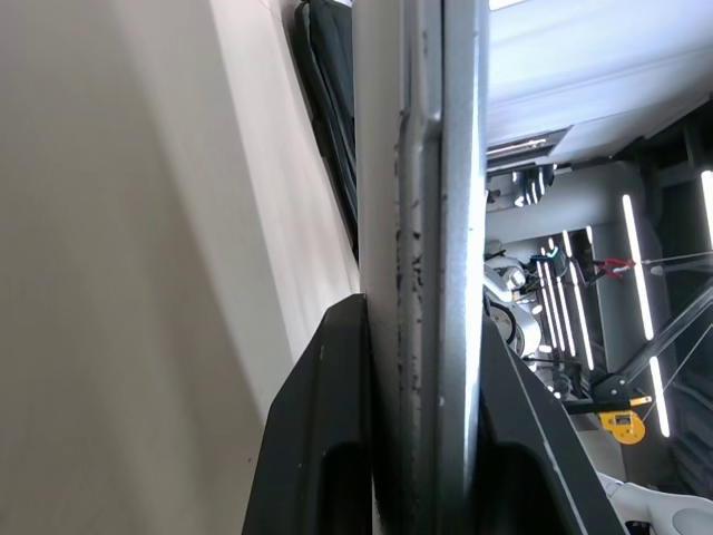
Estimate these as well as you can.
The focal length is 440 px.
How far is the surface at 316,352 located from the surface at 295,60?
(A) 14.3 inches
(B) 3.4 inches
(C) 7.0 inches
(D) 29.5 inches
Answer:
A
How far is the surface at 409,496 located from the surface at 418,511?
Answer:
0.1 inches
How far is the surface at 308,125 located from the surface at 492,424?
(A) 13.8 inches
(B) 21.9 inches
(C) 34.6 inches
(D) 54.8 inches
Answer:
A
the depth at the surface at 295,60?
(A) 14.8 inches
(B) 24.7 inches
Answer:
A
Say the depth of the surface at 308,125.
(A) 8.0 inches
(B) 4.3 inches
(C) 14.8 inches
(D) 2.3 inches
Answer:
C
